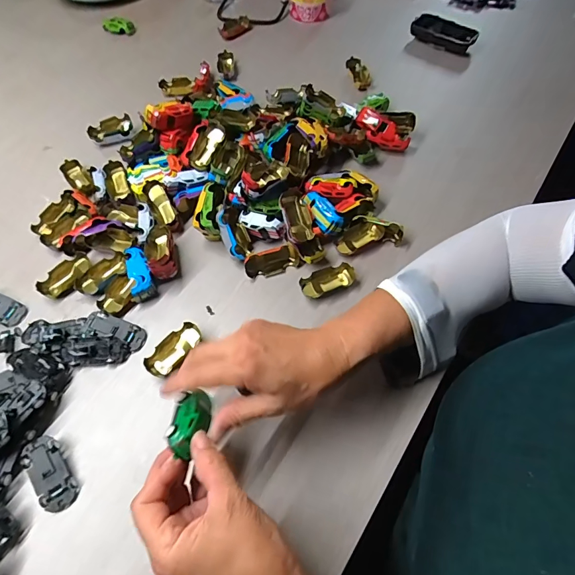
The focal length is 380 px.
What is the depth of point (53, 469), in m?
0.348
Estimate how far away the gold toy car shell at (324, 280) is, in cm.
44.7
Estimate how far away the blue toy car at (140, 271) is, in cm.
45.3
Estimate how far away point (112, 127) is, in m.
0.573
